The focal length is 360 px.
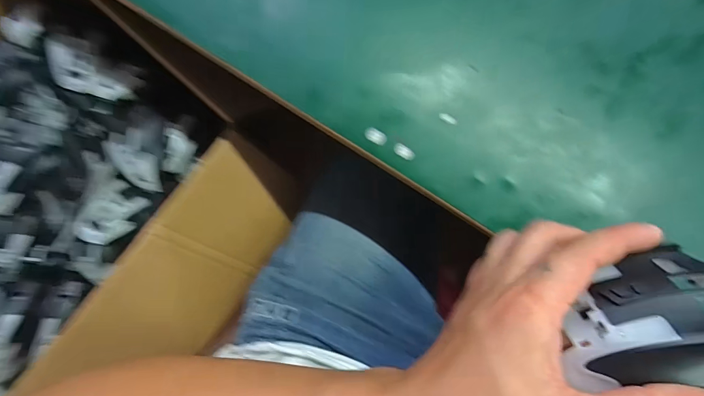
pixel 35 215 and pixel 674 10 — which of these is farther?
pixel 35 215

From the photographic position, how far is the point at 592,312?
18.2 centimetres

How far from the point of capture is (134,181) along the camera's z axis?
0.48 m

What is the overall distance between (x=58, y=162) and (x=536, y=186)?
505 mm

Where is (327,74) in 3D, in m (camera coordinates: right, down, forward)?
(-0.021, -0.106, 0.312)

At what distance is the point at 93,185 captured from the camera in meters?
0.45

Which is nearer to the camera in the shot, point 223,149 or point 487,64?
point 487,64

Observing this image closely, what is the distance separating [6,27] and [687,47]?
708mm

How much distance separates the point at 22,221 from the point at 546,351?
0.56 meters

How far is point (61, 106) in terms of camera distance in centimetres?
46.9

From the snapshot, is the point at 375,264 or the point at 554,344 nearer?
the point at 554,344

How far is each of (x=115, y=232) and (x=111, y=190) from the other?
5.5cm

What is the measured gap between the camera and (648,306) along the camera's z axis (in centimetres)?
17.0

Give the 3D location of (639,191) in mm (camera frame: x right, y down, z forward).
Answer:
(232, -5, 293)

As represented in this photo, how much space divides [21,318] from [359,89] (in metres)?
0.47

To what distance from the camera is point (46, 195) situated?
429mm

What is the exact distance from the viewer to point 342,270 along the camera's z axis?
0.42 m

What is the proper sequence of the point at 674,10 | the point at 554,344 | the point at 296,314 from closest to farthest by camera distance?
the point at 554,344, the point at 674,10, the point at 296,314

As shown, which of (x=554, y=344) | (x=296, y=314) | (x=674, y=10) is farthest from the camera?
(x=296, y=314)

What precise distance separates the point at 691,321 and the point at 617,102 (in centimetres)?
18.9

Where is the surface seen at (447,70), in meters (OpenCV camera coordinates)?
(0.080, -0.108, 0.308)

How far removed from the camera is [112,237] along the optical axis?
18.39 inches

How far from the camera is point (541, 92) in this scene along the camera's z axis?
28.8 cm
